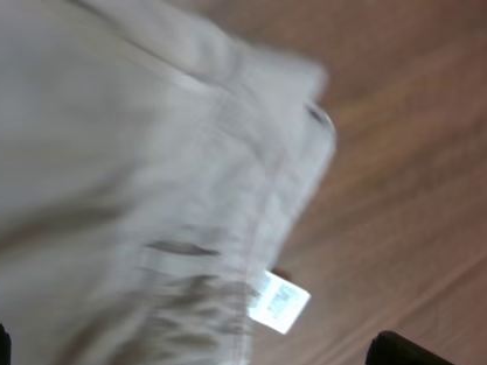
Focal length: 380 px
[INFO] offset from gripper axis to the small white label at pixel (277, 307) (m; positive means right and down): 0.063, 0.113
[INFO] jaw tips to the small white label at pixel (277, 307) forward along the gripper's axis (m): 0.148
